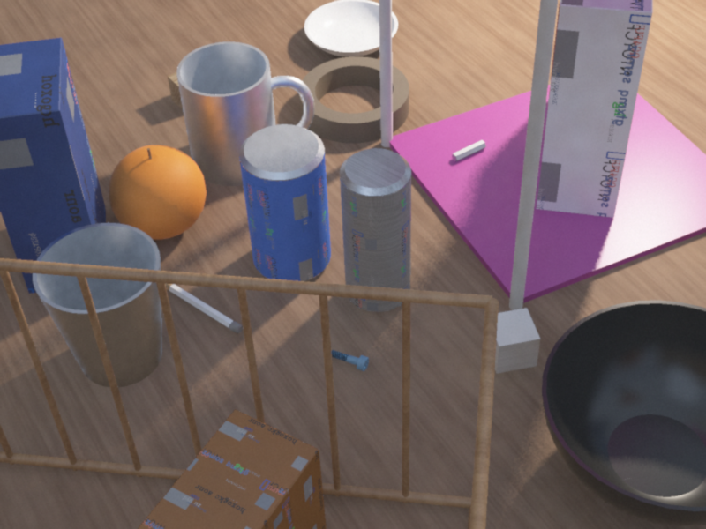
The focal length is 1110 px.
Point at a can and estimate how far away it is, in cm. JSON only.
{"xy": [376, 223], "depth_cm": 82.6}
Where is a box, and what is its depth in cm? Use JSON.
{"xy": [592, 103], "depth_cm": 88.0}
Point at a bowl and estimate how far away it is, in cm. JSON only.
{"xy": [347, 27], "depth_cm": 118.1}
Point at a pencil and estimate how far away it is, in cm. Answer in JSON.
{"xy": [205, 308], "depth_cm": 90.1}
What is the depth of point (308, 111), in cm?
100.4
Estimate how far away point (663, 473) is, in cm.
78.2
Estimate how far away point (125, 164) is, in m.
0.931
